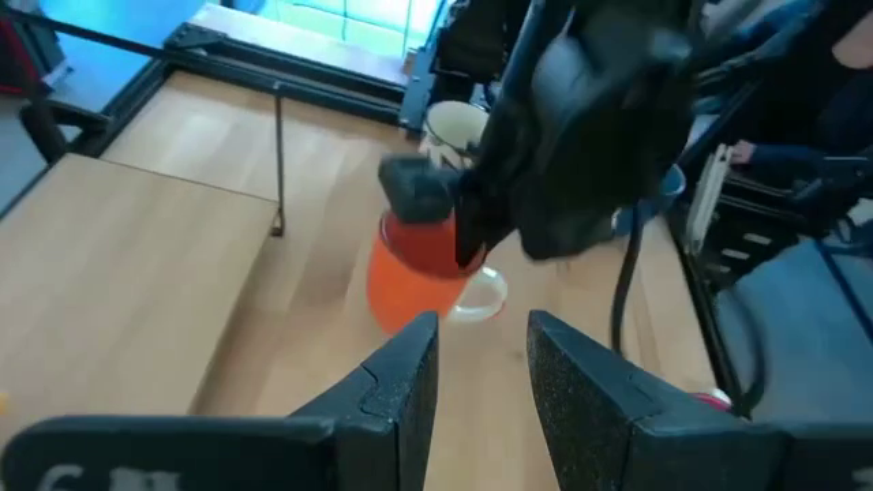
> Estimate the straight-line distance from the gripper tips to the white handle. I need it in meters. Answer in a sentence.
From the fingertips, the distance to the white handle comes to 0.345 meters.
